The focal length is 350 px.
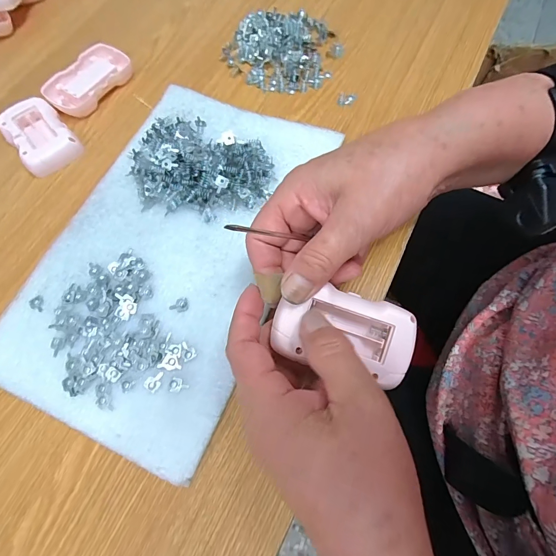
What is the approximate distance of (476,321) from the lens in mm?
313

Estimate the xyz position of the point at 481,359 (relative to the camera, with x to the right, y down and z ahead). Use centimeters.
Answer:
(17.3, 6.9, 29.4)

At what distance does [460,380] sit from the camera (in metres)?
0.314

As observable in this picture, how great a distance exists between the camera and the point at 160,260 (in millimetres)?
281

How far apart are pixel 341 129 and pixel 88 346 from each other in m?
0.297

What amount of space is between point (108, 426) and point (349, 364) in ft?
0.573

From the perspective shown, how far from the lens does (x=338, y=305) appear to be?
0.211 metres

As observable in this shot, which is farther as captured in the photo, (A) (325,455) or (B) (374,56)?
(B) (374,56)

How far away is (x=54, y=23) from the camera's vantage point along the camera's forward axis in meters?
0.422

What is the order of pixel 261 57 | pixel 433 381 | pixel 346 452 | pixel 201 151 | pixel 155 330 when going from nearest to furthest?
pixel 346 452 < pixel 155 330 < pixel 201 151 < pixel 433 381 < pixel 261 57

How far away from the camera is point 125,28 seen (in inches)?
16.41

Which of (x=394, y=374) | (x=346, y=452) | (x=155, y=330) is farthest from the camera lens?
(x=155, y=330)

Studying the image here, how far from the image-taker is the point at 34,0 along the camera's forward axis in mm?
437

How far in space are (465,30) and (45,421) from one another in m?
0.553

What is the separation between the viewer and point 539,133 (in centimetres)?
20.9

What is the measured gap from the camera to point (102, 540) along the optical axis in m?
0.219

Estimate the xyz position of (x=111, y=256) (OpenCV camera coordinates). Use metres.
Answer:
(-0.136, -0.018, 0.285)

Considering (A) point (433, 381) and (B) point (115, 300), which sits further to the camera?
(A) point (433, 381)

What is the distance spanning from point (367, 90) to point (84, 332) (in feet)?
1.147

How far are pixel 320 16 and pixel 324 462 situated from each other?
18.90 inches

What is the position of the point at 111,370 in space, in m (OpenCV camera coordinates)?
(-0.118, 0.066, 0.246)

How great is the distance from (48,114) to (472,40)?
456mm

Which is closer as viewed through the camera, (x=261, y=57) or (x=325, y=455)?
(x=325, y=455)
